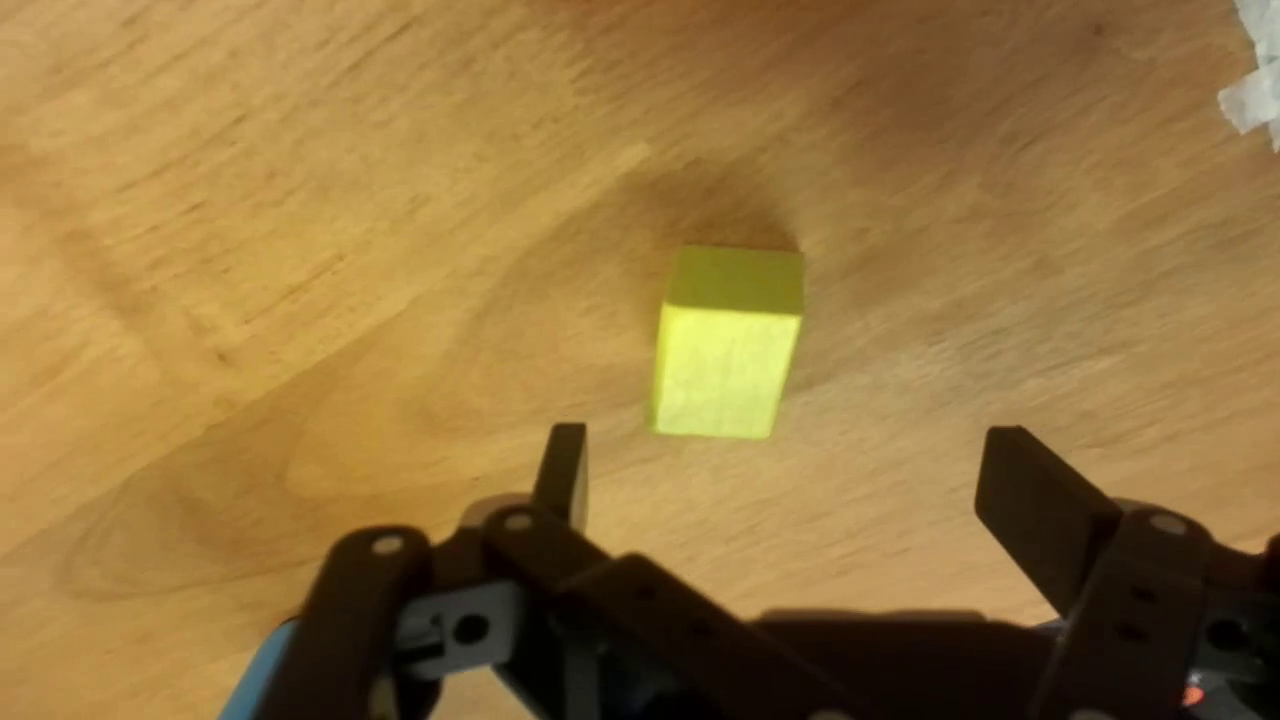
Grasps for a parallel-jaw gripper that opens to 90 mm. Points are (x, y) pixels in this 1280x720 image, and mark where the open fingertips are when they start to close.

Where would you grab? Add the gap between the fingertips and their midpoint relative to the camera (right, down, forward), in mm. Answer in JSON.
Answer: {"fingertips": [[602, 315], [817, 326]], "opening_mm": 52, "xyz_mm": [16, -10, 174]}

